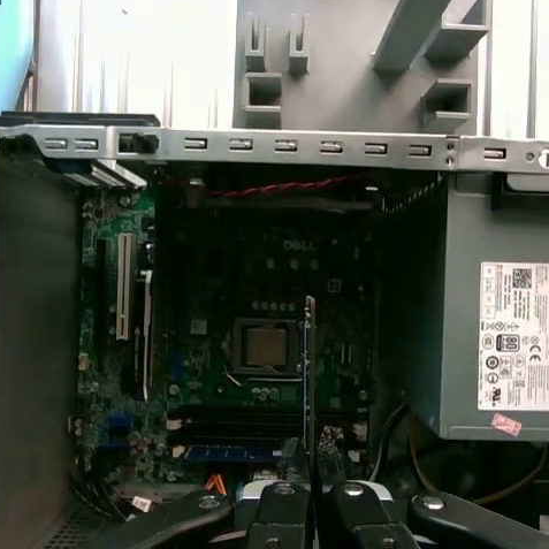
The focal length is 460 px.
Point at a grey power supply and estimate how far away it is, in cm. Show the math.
Position in the image: (512, 332)
Endpoints: (487, 439), (496, 210)
Apparent span = sqrt((496 - 487)^2 + (439 - 210)^2) = 229 px
Actual span ≈ 12.0 cm
Depth = focal length * actual span / apparent span = 460 * 12.0 / 229 = 24.1 cm
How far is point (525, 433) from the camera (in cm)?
23.7
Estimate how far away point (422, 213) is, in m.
0.280
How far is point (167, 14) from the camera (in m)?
0.390
